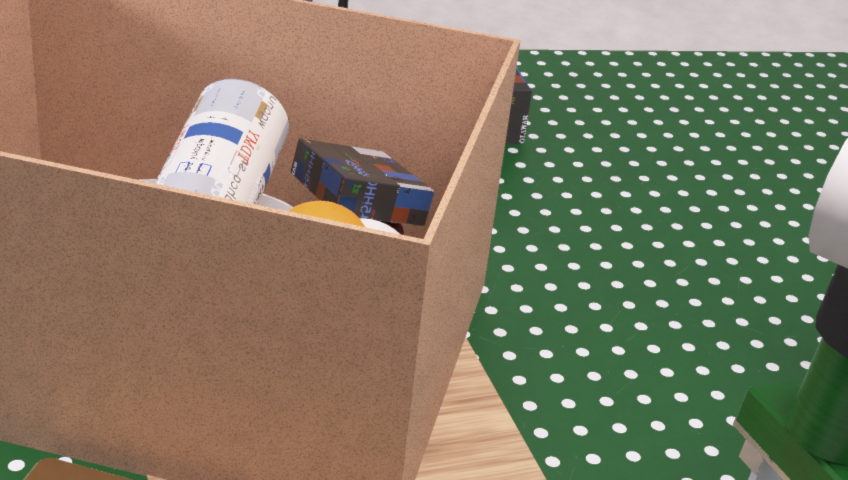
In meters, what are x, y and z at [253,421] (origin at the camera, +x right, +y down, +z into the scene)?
(-0.105, 0.111, 0.756)

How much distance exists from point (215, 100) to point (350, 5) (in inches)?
112.66

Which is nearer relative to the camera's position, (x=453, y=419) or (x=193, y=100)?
(x=453, y=419)

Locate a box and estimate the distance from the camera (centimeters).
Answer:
[362,182], 85.3 centimeters

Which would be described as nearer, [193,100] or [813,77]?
[193,100]

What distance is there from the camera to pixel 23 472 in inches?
31.28

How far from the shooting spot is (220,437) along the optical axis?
769 millimetres

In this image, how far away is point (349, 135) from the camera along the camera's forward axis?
0.98 metres

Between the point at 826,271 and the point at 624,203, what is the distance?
19.3 cm

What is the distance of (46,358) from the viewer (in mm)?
769

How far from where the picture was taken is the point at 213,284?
70.9 centimetres

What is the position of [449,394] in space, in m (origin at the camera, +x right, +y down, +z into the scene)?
(0.019, 0.113, 0.901)

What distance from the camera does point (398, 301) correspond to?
685 millimetres

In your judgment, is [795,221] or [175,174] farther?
[795,221]

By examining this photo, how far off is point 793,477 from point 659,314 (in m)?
0.39

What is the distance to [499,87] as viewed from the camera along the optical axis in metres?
0.84

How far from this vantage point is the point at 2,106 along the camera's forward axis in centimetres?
98.0

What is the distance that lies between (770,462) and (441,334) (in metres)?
0.23
